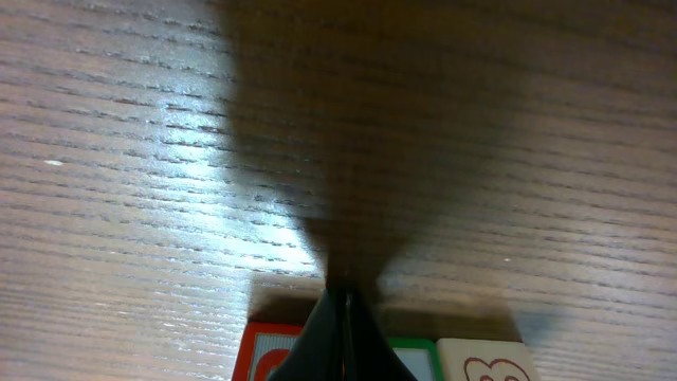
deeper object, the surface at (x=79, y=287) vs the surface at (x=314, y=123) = the surface at (x=79, y=287)
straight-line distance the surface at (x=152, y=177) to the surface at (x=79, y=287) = 4.8 centimeters
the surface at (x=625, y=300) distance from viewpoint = 9.6 centimeters
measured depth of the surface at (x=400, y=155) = 7.0 centimeters
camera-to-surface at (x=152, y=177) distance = 7.3 centimeters
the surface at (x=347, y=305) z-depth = 7.9 centimeters
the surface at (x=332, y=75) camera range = 6.1 centimeters
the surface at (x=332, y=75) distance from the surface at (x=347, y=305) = 5.1 centimeters
